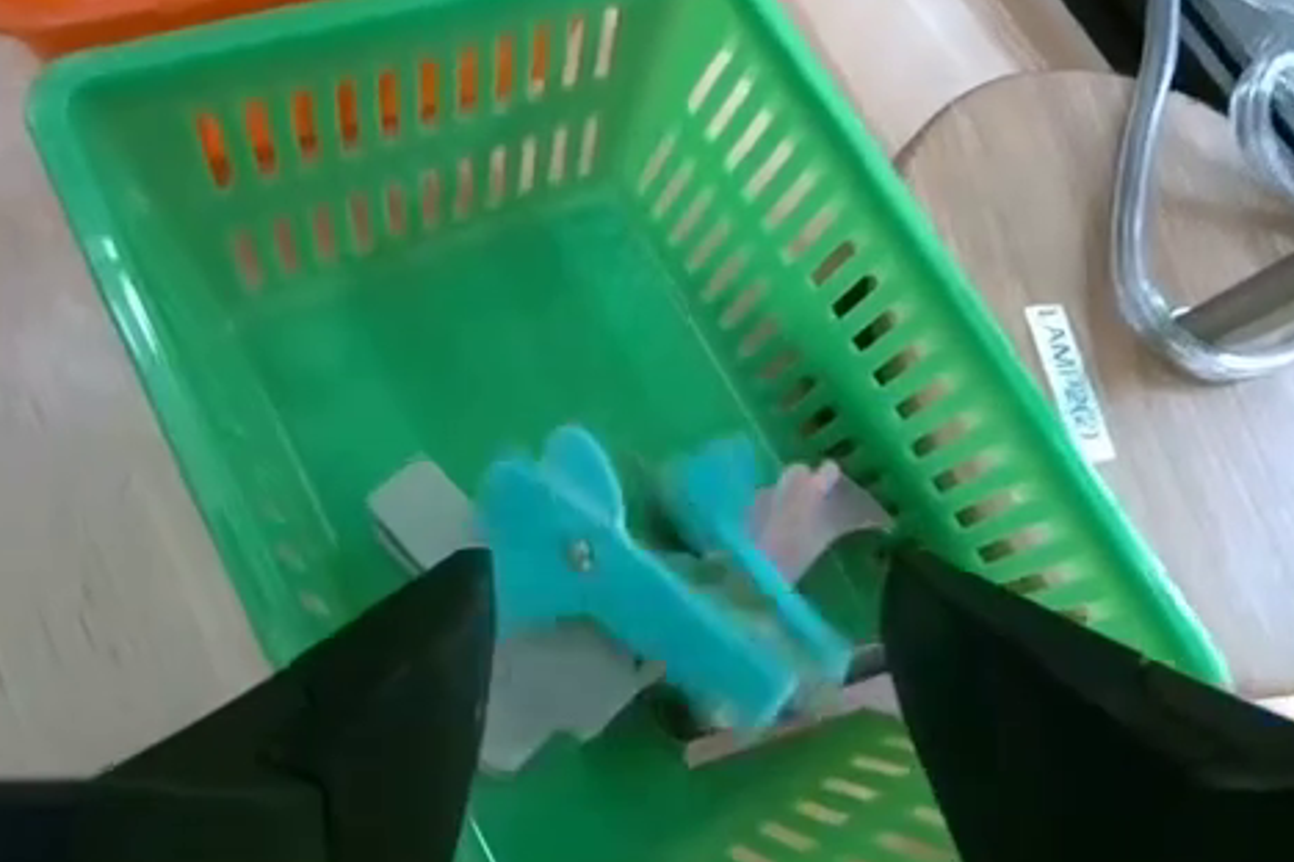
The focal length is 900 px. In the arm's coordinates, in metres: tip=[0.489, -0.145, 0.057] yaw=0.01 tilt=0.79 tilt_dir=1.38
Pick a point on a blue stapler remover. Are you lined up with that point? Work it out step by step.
Blue stapler remover: pixel (642, 595)
Where the gripper would land if lowered straight down: (677, 604)
Error right in the picture ≈ -0.004 m
Error up in the picture ≈ 0.001 m
Picture right, in the arm's axes = (cos(yaw), sin(yaw)) = (cos(0.01), sin(0.01)) = (1.000, 0.010)
Picture up, in the arm's axes = (-sin(yaw), cos(yaw)) = (-0.010, 1.000)
Move = error right · picture right + error up · picture up = -0.004 · (1.000, 0.010) + 0.001 · (-0.010, 1.000) = (-0.004, 0.001) m
New position = tip + move = (0.489, -0.145) + (-0.004, 0.001) = (0.485, -0.144) m
Distance to move = √((-0.004)² + 0.001²) = 0.004 m
Lined up (within 0.02 m)? 0.004 < 0.02, so yes
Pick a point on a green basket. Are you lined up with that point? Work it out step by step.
Green basket: pixel (877, 404)
Where the gripper would land if lowered straight down: (677, 604)
Error right in the picture ≈ 0.042 m
Error up in the picture ≈ 0.041 m
Picture right, in the arm's axes = (cos(yaw), sin(yaw)) = (cos(0.01), sin(0.01)) = (1.000, 0.010)
Picture up, in the arm's axes = (-sin(yaw), cos(yaw)) = (-0.010, 1.000)
Move = error right · picture right + error up · picture up = 0.042 · (1.000, 0.010) + 0.041 · (-0.010, 1.000) = (0.042, 0.041) m
New position = tip + move = (0.489, -0.145) + (0.042, 0.041) = (0.531, -0.104) m
Distance to move = √(0.042² + 0.041²) = 0.059 m
Lined up (within 0.02 m)? 0.059 ≥ 0.02, so no
